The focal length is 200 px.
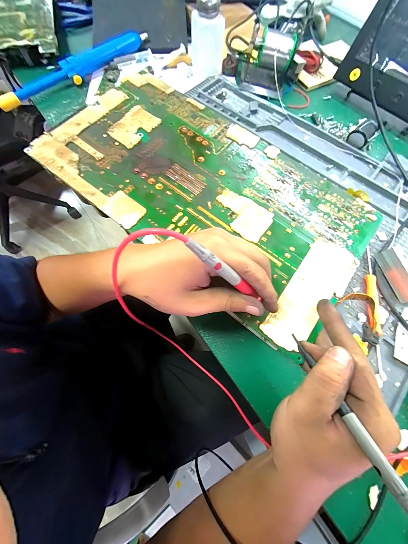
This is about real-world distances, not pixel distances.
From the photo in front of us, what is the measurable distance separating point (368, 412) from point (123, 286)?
19.4 centimetres

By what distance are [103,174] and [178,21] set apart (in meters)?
0.598

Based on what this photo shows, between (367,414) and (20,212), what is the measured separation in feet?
5.883

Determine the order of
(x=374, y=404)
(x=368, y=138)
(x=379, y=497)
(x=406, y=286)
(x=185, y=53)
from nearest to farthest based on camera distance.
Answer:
(x=374, y=404)
(x=379, y=497)
(x=406, y=286)
(x=368, y=138)
(x=185, y=53)

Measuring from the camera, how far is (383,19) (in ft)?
1.092

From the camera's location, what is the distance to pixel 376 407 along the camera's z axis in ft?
0.436

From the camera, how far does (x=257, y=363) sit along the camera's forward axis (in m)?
0.239

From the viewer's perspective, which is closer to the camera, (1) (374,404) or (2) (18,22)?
(1) (374,404)

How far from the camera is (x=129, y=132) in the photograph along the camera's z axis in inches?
10.20

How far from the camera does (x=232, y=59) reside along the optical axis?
42.4cm

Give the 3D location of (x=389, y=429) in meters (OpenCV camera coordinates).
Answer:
(0.116, 0.099, 0.127)

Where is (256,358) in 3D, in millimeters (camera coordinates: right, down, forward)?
(62, 103, 241)

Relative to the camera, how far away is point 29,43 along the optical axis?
418 mm

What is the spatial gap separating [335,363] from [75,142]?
35.8 centimetres

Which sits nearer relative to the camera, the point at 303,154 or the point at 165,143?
the point at 165,143

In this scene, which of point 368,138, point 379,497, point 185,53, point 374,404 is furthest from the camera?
point 185,53

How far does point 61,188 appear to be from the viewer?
4.253 ft

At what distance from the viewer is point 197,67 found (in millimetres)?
449

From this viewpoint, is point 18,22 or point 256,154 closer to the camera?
point 256,154

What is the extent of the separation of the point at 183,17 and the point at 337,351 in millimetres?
801

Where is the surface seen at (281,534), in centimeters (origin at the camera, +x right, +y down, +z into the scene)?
(5.7, 19.3, 14.9)

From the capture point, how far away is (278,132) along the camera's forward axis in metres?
0.377

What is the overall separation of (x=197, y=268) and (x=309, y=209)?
0.179 metres
